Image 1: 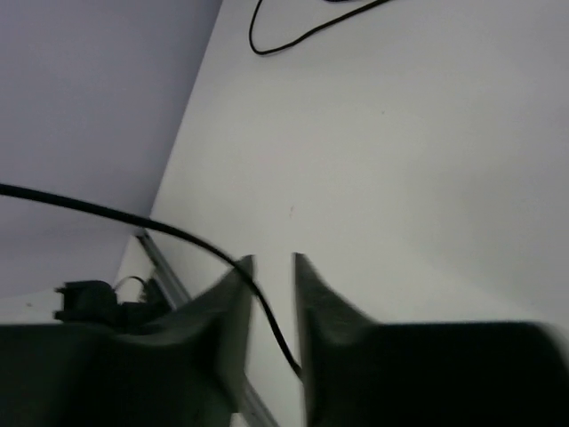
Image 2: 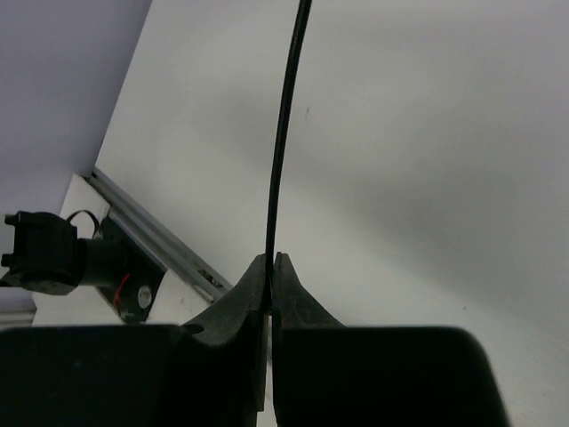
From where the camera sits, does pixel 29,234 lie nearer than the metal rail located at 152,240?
Yes
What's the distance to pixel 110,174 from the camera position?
580 mm
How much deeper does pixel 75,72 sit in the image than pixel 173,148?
135 mm
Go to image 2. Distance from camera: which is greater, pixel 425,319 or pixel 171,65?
Pixel 171,65
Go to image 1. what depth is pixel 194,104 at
675 mm
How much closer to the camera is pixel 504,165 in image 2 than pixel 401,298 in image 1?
41 mm
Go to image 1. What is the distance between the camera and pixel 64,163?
673 mm
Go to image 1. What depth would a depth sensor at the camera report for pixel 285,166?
404 mm
